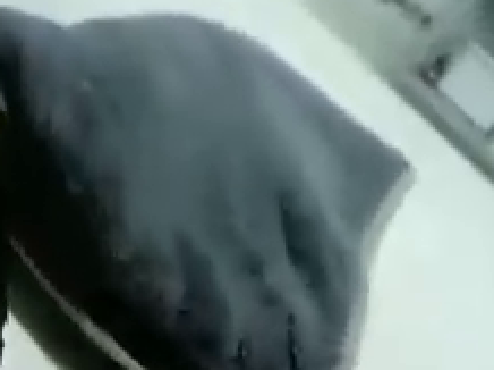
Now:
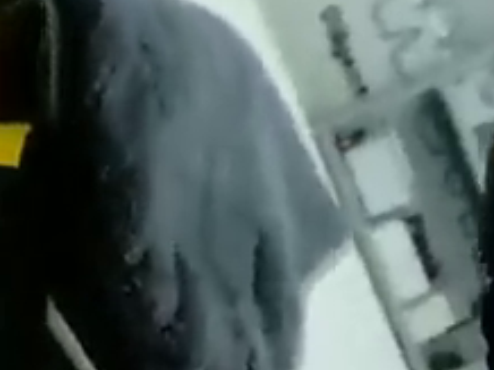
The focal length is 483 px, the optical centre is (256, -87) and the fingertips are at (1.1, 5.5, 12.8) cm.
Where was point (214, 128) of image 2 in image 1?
[202, 118]
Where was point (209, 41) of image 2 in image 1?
[175, 45]
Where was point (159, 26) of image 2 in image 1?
[103, 50]
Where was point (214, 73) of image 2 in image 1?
[188, 71]
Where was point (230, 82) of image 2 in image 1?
[213, 73]
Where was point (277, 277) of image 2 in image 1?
[313, 234]
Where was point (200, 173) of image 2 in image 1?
[193, 161]
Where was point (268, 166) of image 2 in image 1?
[287, 133]
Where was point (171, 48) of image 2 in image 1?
[122, 66]
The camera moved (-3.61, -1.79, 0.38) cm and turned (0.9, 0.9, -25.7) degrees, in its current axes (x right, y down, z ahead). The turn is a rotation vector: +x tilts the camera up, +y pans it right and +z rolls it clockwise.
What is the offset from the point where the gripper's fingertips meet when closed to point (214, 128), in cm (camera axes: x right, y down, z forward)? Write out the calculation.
Match in image 1: (202, 118)
Lens distortion: noticeable, but triangulation still works here
Corrected for the turn = (202, 118) rotated by (-0.9, -0.9, 25.7) degrees = (108, 82)
Shift in x = 108 − 214 = -106 px
Pixels from centre = 108 − 256 = -148 px
Depth = (focal length × move right − pixels from centre × move ahead) / shift = (483 × (-3.61) − (-148) × 0.38) / (-106) = (-1743.63 − (-56.24)) / (-106) = -1687.39 / (-106) = 15.9 cm
Right of the camera ≈ -1.5 cm
Down from the camera ≈ 7.6 cm
Offset = (right, down, depth) − fingertips = (-1.5, 7.6, 15.9) − (1.1, 5.5, 12.8) = (-2.6, 2.1, 3.1) cm
Would closing now pinch that exact spot? no
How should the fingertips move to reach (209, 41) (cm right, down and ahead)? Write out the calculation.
Match in image 1: (175, 45)
Lens distortion: small
Corrected for the turn = (175, 45) rotated by (-0.9, -0.9, 25.7) degrees = (116, 3)
Shift in x = 116 − 209 = -93 px
Pixels from centre = 116 − 256 = -140 px
Depth = (focal length × move right − pixels from centre × move ahead) / shift = (483 × (-3.61) − (-140) × 0.38) / (-93) = (-1743.63 − (-53.2)) / (-93) = -1690.43 / (-93) = 18.2 cm
Right of the camera ≈ -1.8 cm
Down from the camera ≈ 5.0 cm
Offset = (right, down, depth) − fingertips = (-1.8, 5.0, 18.2) − (1.1, 5.5, 12.8) = (-2.9, -0.5, 5.4) cm
Would closing now pinch that exact spot? no
